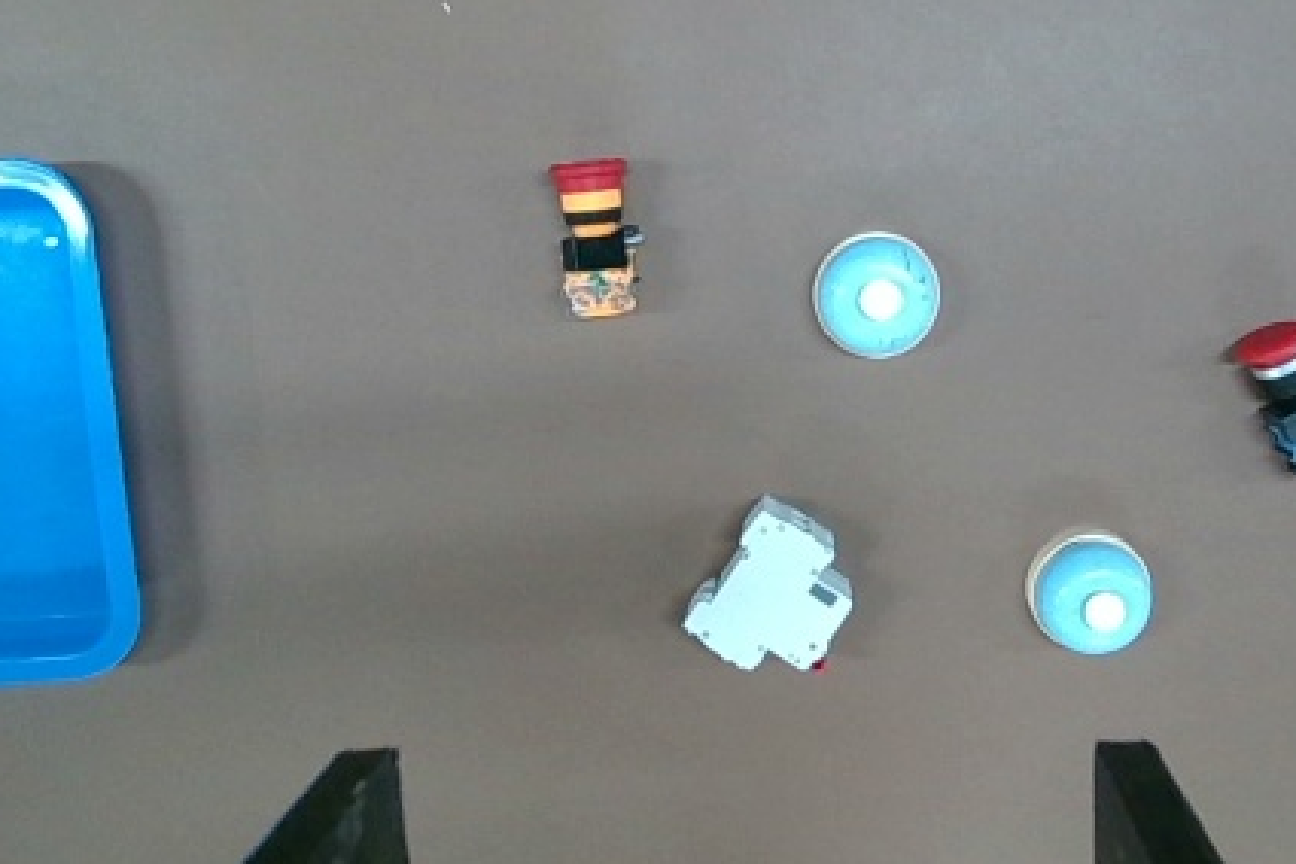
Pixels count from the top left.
To push the glossy light-blue dome-shaped bell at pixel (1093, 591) away from the white block-shaped breaker, should I put my hand on the right or left side of the glossy light-blue dome-shaped bell, as seen from the camera? left
In the camera's image, would moving the glossy light-blue dome-shaped bell straight to the left head it toward the white block-shaped breaker? yes
